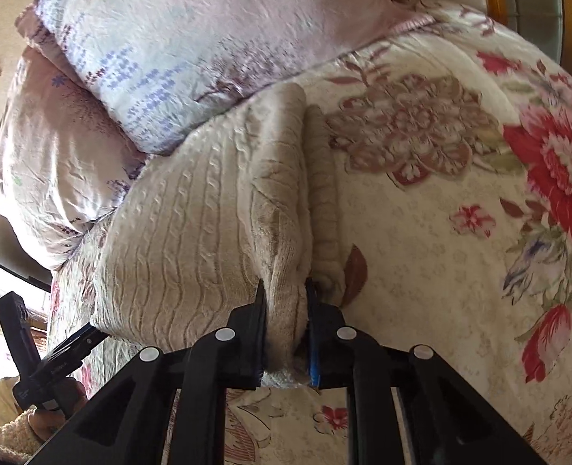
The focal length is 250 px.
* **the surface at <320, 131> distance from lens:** 8 inches
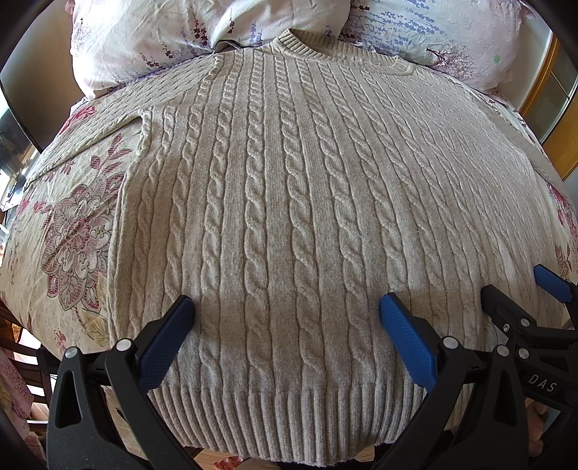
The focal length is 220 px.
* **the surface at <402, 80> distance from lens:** 9 inches
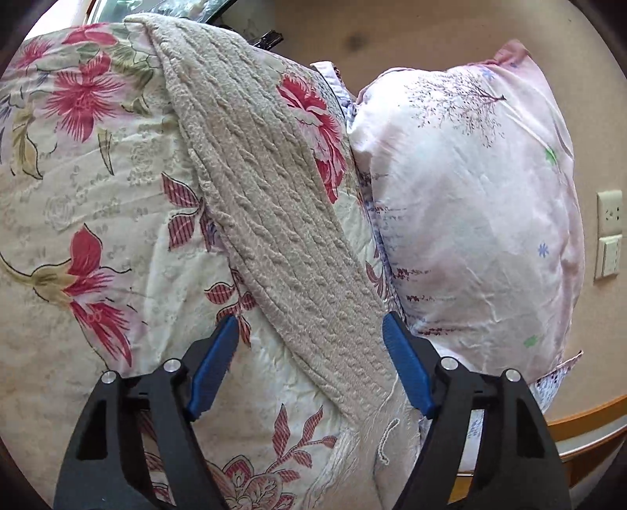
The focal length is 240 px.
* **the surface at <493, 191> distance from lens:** 7 inches
